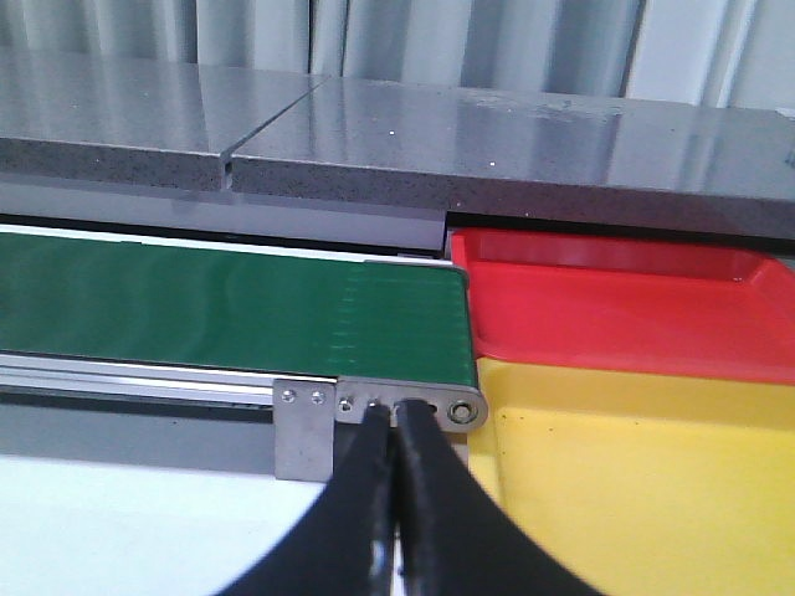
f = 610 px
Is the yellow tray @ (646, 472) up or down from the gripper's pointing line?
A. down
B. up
A
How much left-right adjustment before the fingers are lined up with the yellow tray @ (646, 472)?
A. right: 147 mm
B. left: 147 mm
A
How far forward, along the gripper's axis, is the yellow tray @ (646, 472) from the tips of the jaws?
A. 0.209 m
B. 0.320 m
A
